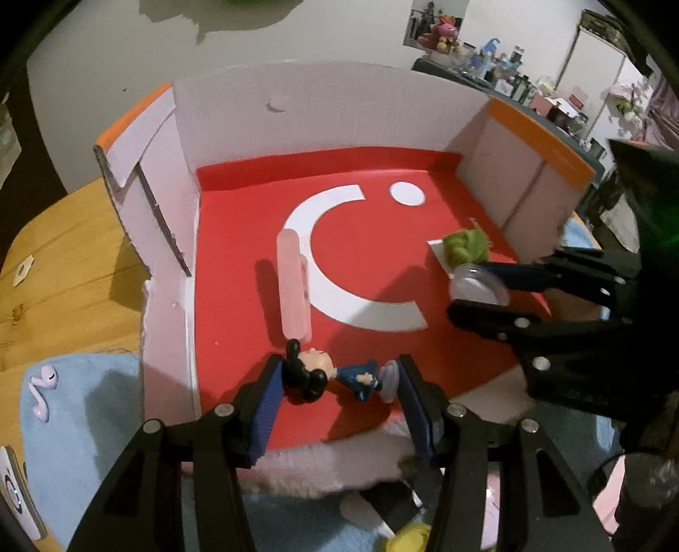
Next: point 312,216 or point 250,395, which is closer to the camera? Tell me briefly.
Point 250,395 is nearer.
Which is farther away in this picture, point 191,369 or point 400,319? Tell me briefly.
The farther one is point 400,319.
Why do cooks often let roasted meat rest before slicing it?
To help it keep its juices
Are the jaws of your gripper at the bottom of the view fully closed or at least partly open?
At least partly open
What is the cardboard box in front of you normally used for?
Storing or shipping things
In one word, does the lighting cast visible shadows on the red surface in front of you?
Yes
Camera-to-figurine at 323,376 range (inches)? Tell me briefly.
Roughly 3.8 inches.
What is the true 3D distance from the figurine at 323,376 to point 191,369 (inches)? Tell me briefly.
Roughly 3.1 inches in a straight line.
